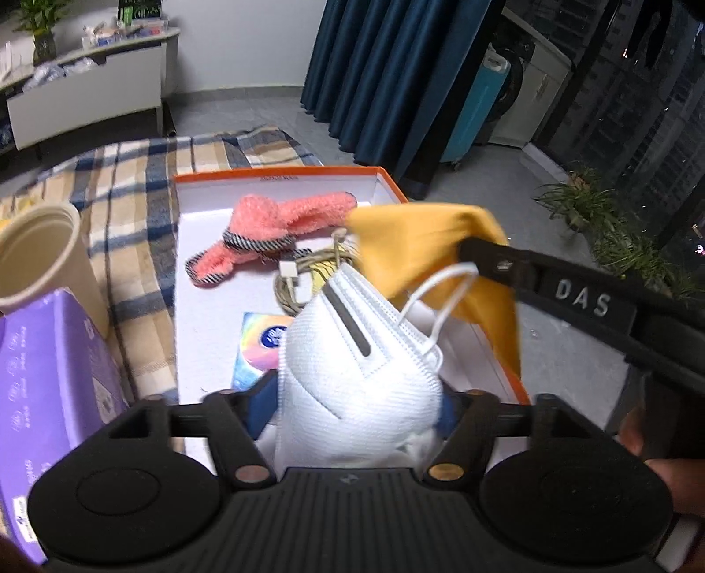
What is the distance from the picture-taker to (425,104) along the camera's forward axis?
781 millimetres

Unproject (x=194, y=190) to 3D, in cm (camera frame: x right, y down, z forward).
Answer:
(-14.6, -10.3, 26.9)

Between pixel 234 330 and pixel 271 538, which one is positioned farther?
pixel 234 330

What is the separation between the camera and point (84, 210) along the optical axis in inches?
9.92

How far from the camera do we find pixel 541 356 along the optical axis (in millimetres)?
823

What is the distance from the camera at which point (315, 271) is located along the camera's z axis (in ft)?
0.82

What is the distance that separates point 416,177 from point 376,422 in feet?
3.34

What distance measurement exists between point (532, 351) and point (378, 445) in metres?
0.89

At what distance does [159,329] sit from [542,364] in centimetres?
91.6

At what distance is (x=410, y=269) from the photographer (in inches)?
5.93

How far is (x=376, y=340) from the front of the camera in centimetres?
11.1

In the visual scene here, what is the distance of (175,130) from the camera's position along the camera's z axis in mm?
1004

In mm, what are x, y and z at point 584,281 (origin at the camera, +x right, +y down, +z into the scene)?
(74, -6, 86)

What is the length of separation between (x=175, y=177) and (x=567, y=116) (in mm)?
2590

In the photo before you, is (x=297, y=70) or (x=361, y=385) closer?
(x=361, y=385)

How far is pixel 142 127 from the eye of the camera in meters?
0.97

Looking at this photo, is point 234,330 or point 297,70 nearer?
point 234,330

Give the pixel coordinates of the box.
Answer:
(502, 375)
